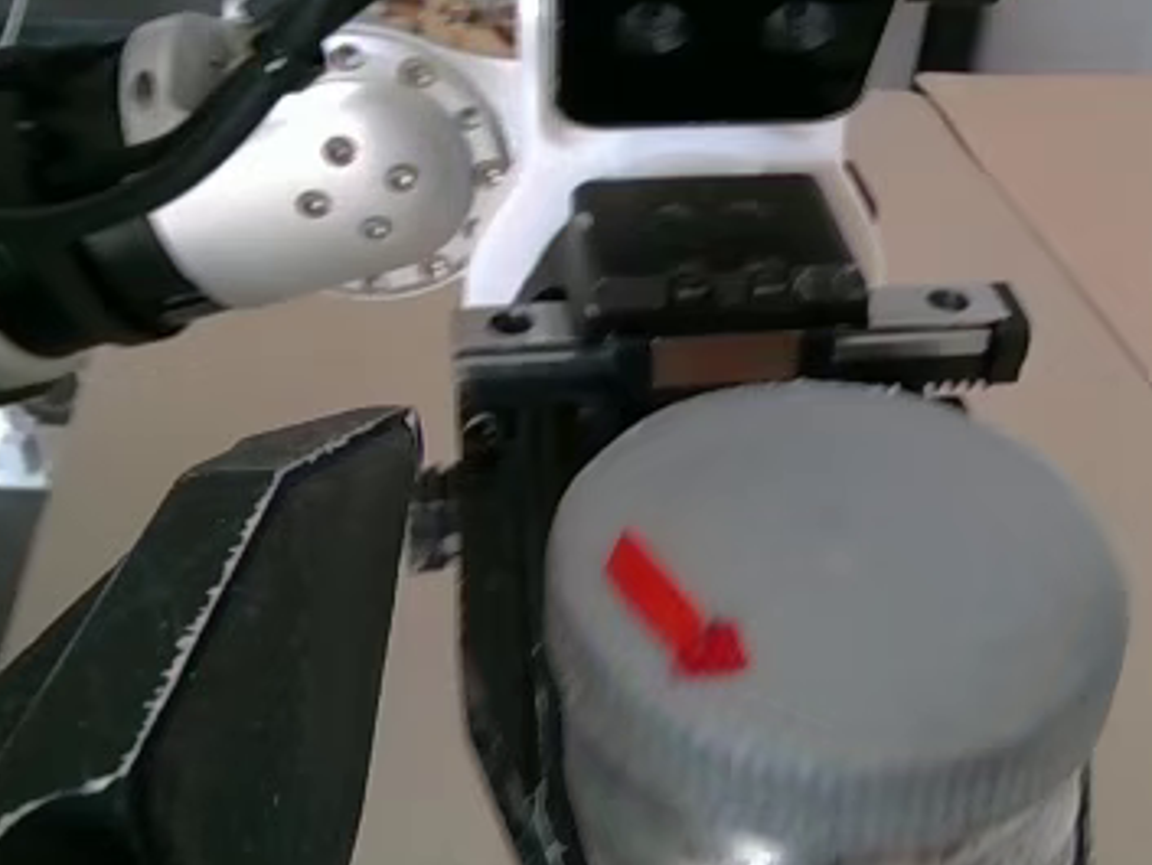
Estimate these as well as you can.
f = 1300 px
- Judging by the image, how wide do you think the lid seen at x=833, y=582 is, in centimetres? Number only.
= 4.4
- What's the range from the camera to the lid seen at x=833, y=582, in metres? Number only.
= 0.103
